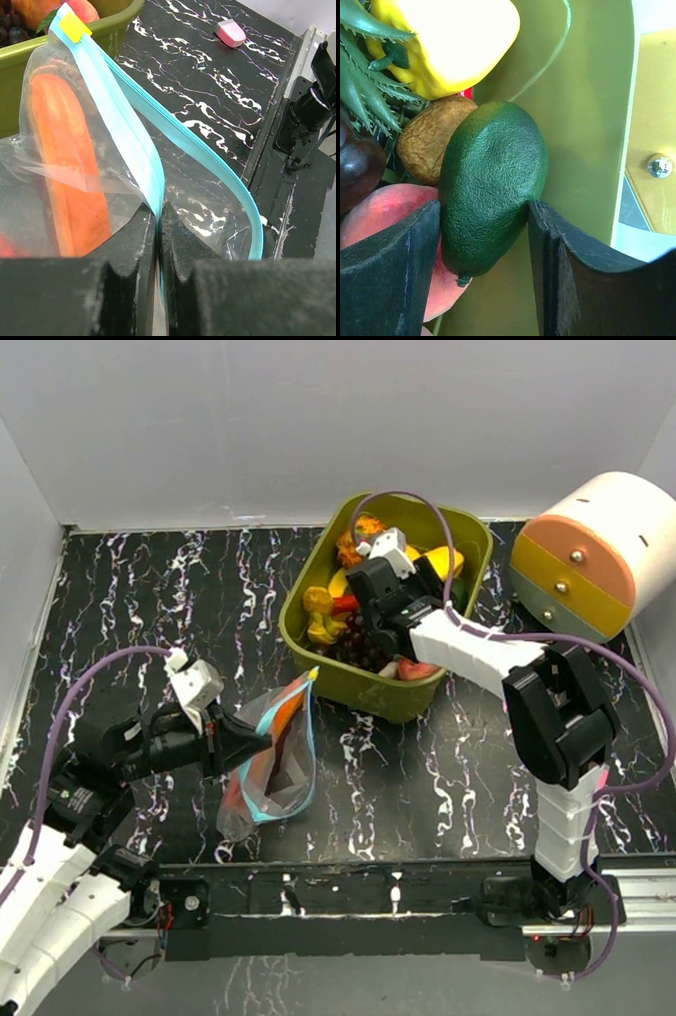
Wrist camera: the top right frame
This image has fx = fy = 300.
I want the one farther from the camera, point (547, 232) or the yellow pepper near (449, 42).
yellow pepper near (449, 42)
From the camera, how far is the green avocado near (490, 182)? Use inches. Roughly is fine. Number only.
5
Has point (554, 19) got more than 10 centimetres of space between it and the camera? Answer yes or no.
Yes
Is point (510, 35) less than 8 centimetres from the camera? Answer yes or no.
No
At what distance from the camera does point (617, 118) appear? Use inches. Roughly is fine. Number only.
7
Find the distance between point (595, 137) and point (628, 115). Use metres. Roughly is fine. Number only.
0.02
